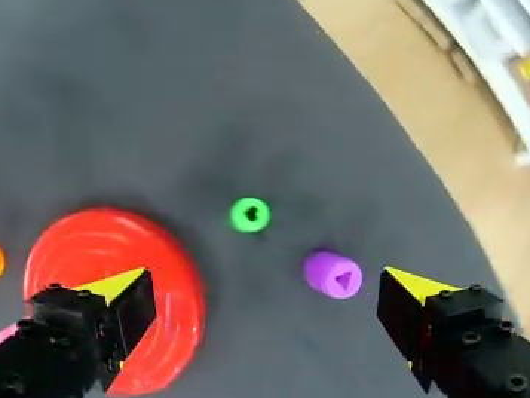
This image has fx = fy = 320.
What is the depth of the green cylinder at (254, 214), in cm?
23.4
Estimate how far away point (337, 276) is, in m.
0.232
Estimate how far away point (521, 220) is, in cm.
120.5
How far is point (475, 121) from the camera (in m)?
1.247
